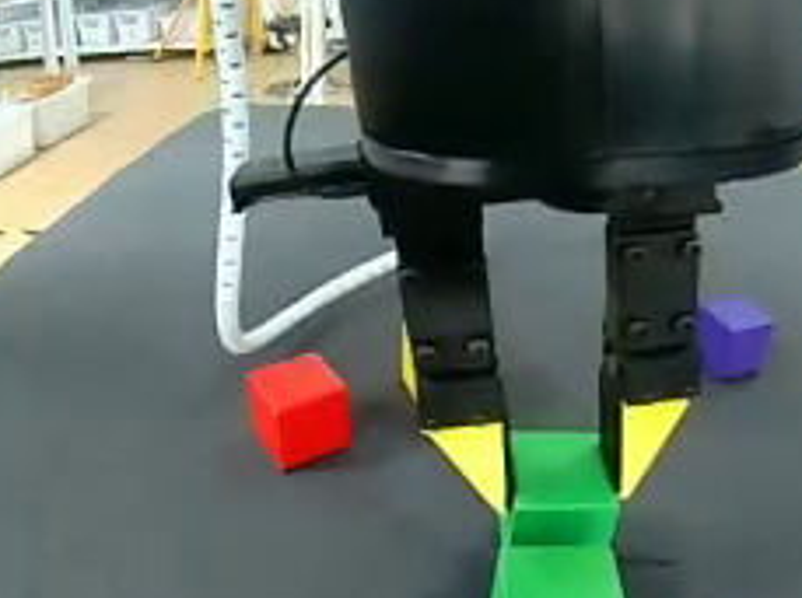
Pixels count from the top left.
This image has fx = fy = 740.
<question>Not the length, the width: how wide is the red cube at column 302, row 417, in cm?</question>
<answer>3.6 cm.</answer>
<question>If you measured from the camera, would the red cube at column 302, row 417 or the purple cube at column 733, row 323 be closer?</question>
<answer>The red cube.</answer>
